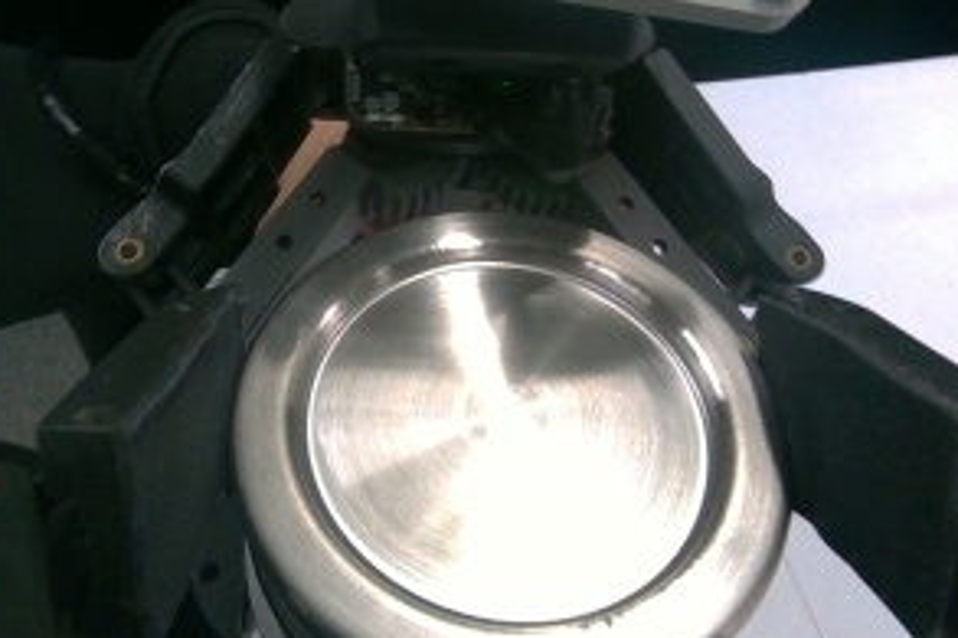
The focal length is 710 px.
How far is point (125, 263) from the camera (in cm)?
12.1
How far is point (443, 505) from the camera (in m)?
0.078
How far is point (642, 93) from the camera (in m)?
0.141
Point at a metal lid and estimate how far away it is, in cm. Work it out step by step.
Position in the image: (508, 462)
Opposite edges: (237, 446), (766, 446)
Apparent span = 766 − 237 = 529 px
Physical span ≈ 6.1 cm
Distance from the camera = focal length × physical span ÷ apparent span = 710 × 6.1 ÷ 529 = 8.2 cm
